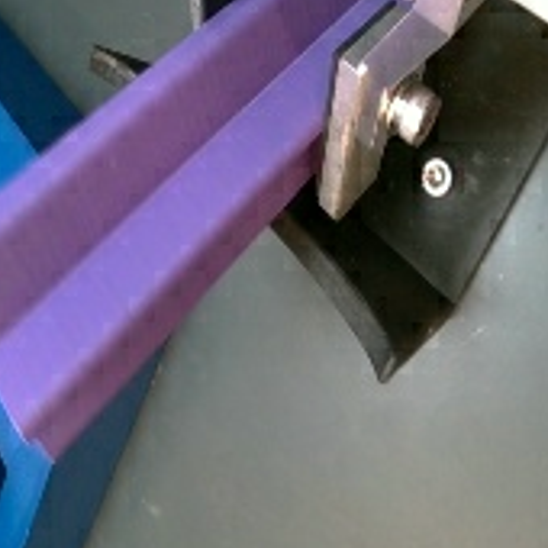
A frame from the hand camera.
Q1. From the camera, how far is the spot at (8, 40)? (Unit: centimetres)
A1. It's roughly 28.3 centimetres from the lens.

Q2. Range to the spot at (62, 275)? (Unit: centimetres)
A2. 11.2 centimetres, roughly.

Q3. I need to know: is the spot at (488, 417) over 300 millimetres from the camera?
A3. no

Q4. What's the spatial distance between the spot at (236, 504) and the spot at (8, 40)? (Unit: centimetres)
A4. Best guess: 23.5 centimetres.

